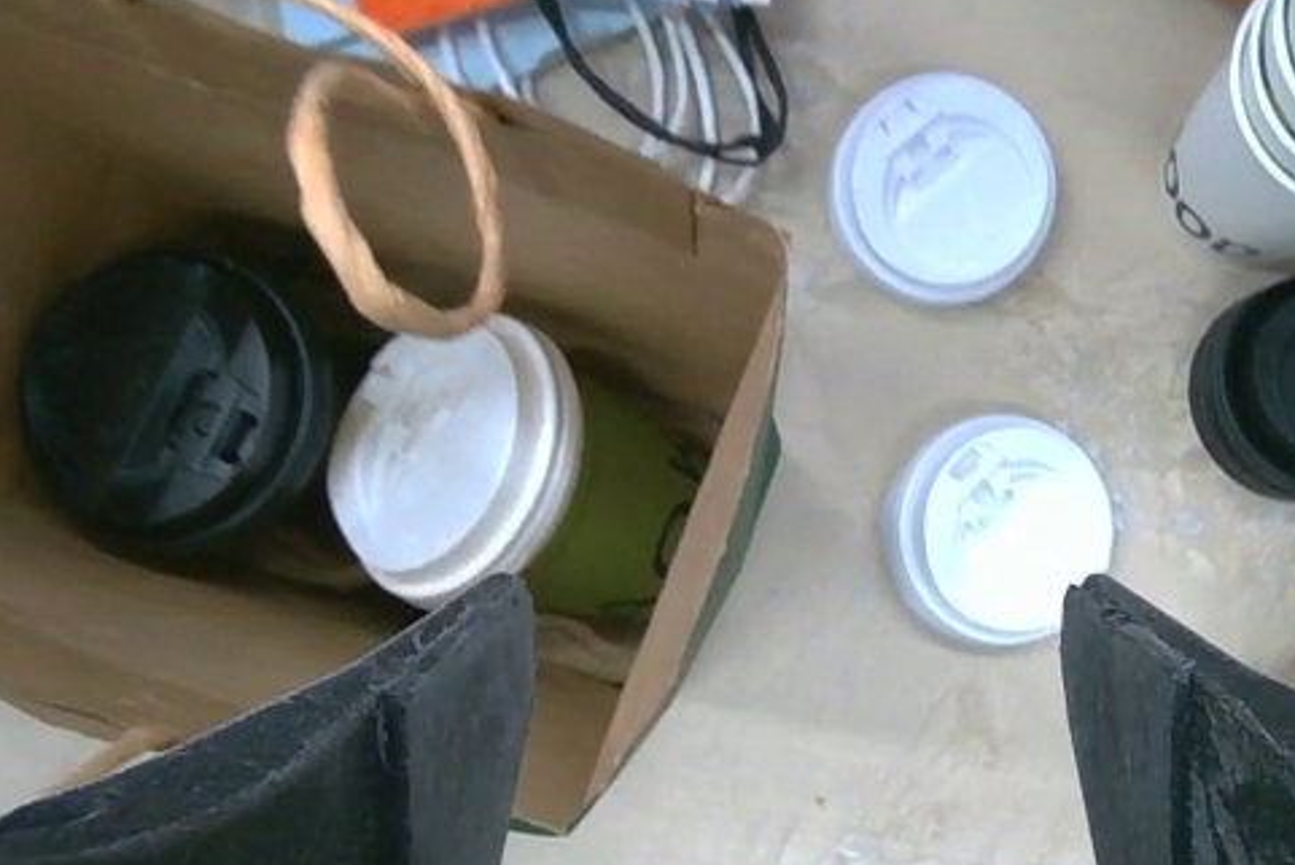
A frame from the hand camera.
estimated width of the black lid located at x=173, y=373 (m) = 0.084
